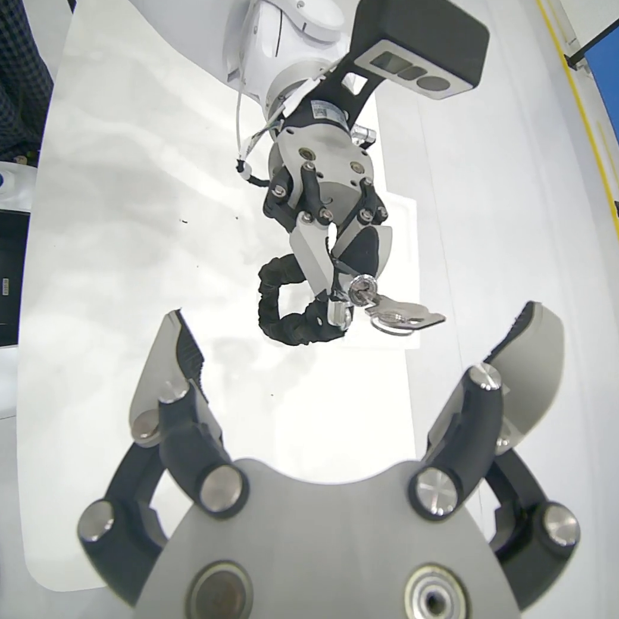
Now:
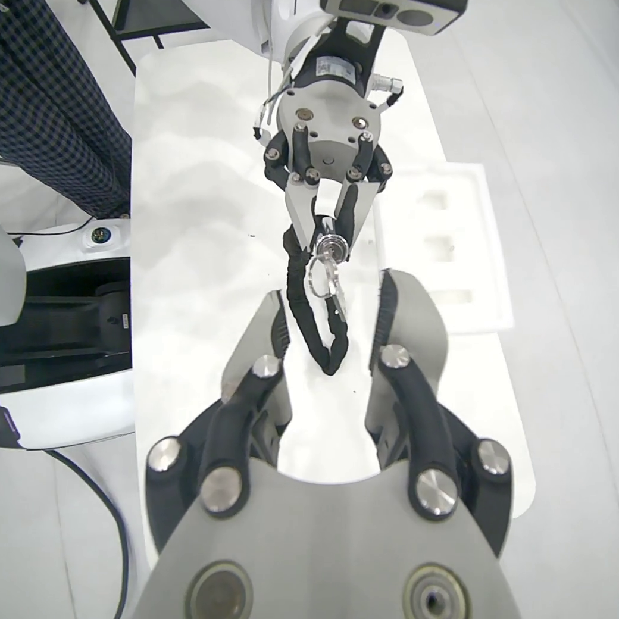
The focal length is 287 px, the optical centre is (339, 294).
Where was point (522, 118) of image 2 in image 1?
[453, 156]
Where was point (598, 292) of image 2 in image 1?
[485, 318]
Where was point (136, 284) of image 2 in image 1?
[33, 251]
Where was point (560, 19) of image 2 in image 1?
[501, 77]
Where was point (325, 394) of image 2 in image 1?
[242, 394]
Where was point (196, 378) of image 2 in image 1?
[98, 369]
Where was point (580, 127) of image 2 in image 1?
[496, 176]
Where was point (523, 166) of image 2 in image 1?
[446, 199]
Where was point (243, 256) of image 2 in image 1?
[171, 243]
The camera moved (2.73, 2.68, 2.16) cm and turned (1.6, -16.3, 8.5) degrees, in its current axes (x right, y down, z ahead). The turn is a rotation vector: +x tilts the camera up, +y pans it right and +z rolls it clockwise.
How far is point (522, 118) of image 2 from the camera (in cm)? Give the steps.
In image 1: (453, 156)
Lens distortion: too large to triangulate
Depth by eye ≈ 137.4 cm
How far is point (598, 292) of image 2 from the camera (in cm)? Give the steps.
In image 1: (485, 318)
Lens distortion: too large to triangulate
Depth by eye ≈ 117.0 cm
